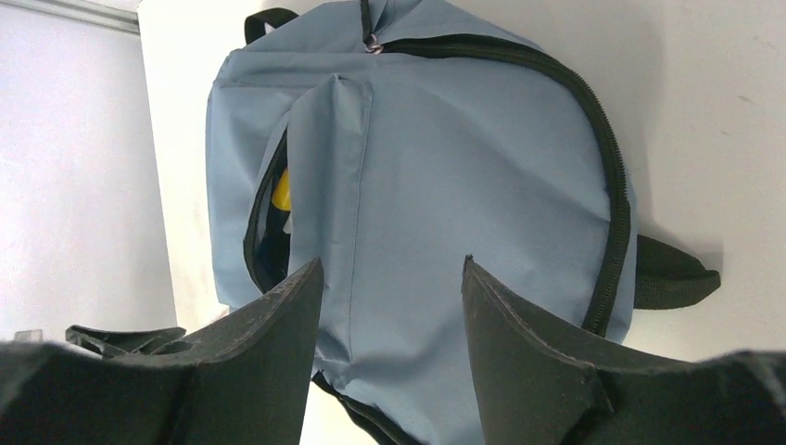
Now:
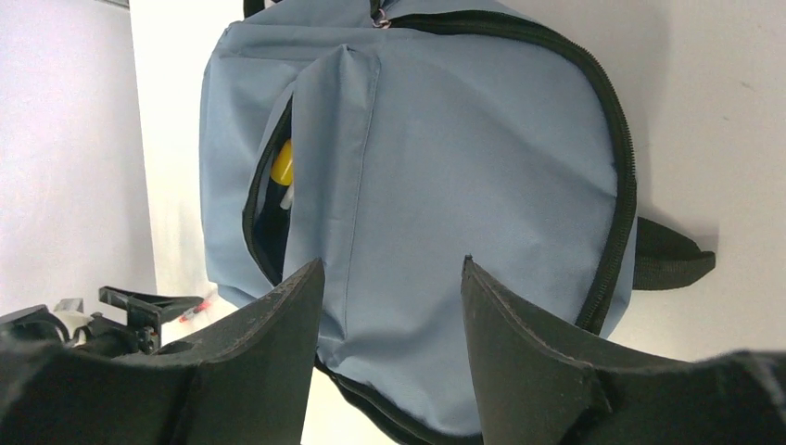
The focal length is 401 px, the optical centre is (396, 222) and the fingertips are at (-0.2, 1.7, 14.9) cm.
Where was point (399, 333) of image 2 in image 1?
[402, 356]
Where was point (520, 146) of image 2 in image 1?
[511, 170]
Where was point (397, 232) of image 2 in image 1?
[396, 256]
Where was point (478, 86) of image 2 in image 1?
[468, 111]
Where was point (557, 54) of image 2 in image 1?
[545, 75]
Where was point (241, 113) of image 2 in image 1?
[241, 142]
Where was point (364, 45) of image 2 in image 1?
[357, 72]
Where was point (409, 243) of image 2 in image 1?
[408, 267]
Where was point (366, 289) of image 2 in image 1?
[369, 312]
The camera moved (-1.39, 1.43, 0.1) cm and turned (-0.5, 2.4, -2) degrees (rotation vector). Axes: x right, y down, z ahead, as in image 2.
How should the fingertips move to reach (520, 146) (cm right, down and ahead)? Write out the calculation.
In image 1: (511, 170)
Lens distortion: small
With the camera's turn undone = (511, 170) rotated by (0.5, -2.4, 2) degrees = (495, 171)
Disparity in x = 495 − 520 = -25 px
Pixels from centre = 495 − 396 = 99 px
Depth = (focal length × move right − pixels from centre × move ahead) ÷ disparity = (401 × (-1.39) − 99 × 0.1) ÷ (-25) = (-557.39 − 9.9) ÷ (-25) = -567.29 ÷ (-25) = 22.7 cm
Right of the camera = (x − centre x) × depth ÷ focal length = (520 − 396) × 22.7 ÷ 401 = 7.0 cm
Down from the camera = (y − centre y) × depth ÷ focal length = (146 − 222) × 22.7 ÷ 401 = -4.3 cm
From the fingertips = (right, down, depth) − fingertips = (7.0, -4.3, 22.7) − (-0.2, 1.7, 14.9) = (7.2, -6.0, 7.8) cm
Between the fingers? no
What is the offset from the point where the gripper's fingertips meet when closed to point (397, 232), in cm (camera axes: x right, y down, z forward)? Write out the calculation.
In image 1: (396, 256)
Lens distortion: small
With the camera's turn undone = (396, 256) rotated by (0.5, -2.4, 2) degrees = (378, 252)
Disparity in y = 252 − 232 = 20 px
Pixels from centre = 252 − 222 = 30 px
Depth = (focal length × move down − pixels from centre × move ahead) ÷ disparity = (401 × 1.43 − 30 × 0.1) ÷ 20 = (573.43 − 3) ÷ 20 = 570.43 ÷ 20 = 28.5 cm
Right of the camera = (x − centre x) × depth ÷ focal length = (397 − 396) × 28.5 ÷ 401 = 0.1 cm
Down from the camera = (y − centre y) × depth ÷ focal length = (232 − 222) × 28.5 ÷ 401 = 0.7 cm
From the fingertips = (right, down, depth) − fingertips = (0.1, 0.7, 28.5) − (-0.2, 1.7, 14.9) = (0.3, -1.0, 13.6) cm
Between the fingers? no
